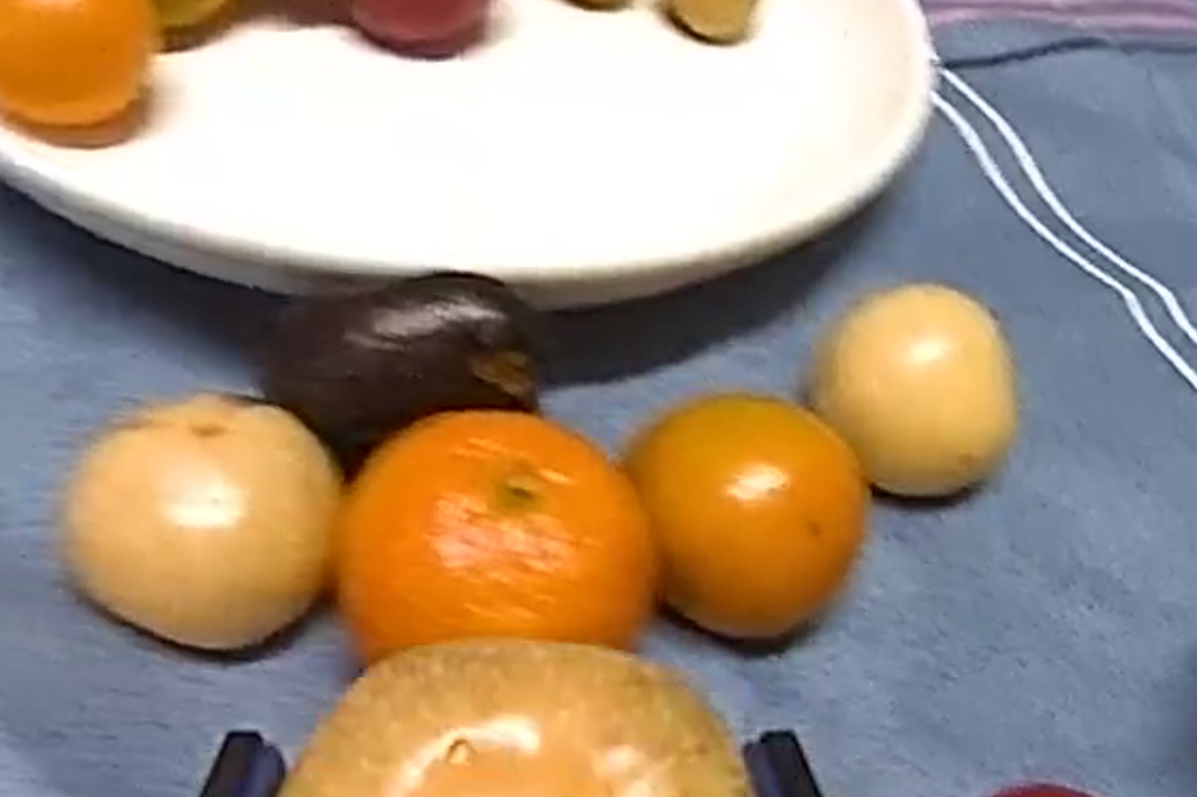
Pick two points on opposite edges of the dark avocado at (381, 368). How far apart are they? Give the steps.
Physical span: about 4.2 cm
Edge pixels: (268, 391), (538, 337)
Span in pixels = sqrt((538 - 268)^2 + (391 - 337)^2) = 275 px
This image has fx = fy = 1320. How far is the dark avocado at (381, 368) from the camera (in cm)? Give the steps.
Distance from the camera = focal length * physical span / span in pixels = 1320 * 4.2 / 275 = 20.2 cm
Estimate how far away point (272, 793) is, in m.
0.108
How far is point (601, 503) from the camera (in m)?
0.181
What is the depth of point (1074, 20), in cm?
37.8
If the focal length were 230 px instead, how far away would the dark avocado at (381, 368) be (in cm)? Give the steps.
Distance from the camera = focal length * physical span / span in pixels = 230 * 4.2 / 275 = 3.5 cm
